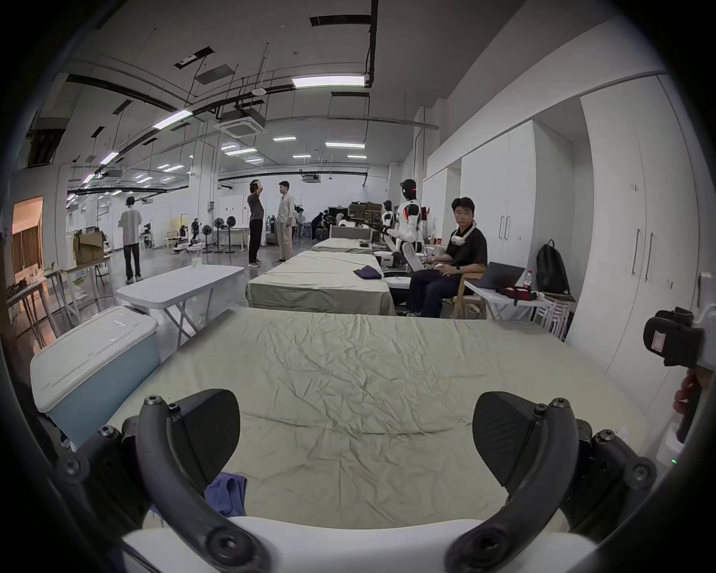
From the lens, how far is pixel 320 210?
7.038 m

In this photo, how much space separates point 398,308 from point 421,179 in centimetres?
494.3

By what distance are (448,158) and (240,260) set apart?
17.237 feet

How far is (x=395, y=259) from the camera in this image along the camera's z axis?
15.350 feet

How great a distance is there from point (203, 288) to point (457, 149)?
13.658 ft

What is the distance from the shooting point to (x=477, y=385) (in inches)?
24.58

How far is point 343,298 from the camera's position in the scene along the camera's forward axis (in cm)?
156.1

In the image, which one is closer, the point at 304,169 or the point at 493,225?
the point at 493,225

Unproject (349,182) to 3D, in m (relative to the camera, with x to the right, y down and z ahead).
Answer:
(-0.311, -3.668, 6.790)

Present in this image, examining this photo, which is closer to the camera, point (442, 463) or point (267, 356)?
point (442, 463)

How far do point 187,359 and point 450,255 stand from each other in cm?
214.6

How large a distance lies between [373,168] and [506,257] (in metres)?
6.198

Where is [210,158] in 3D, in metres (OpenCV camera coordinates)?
(-5.396, -4.721, 5.572)

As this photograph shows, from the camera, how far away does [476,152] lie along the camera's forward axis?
2.381 m

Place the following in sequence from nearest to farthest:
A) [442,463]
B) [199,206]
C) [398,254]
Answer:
[442,463] < [398,254] < [199,206]

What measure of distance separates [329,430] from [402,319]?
2.437 feet

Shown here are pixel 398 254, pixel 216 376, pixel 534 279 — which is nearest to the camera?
pixel 216 376

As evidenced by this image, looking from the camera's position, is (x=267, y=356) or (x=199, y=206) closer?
(x=267, y=356)

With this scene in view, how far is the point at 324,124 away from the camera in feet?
17.690

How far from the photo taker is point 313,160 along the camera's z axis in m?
6.561

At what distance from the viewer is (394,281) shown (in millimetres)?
2456

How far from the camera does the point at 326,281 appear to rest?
1722mm

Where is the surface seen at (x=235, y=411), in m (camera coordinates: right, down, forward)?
(-0.065, 0.066, 0.088)
